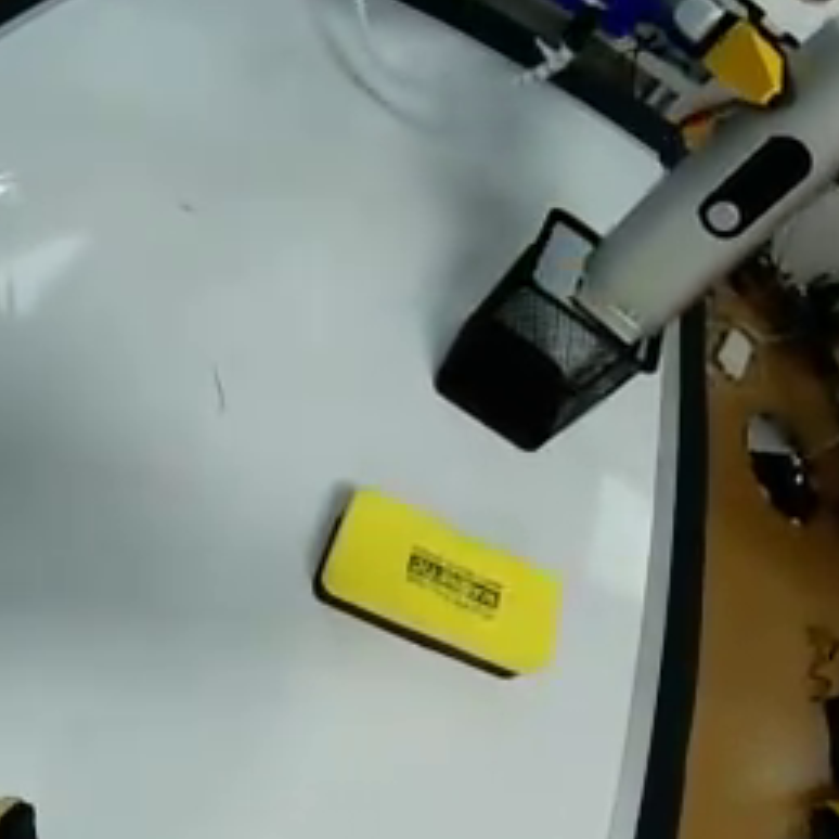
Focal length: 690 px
How long is the eraser at pixel (440, 583) in reality? I need it in m.
=> 0.114 m
ok so the eraser at pixel (440, 583) and the probe at pixel (765, 180), which one is further away from the camera in this shot
=> The eraser
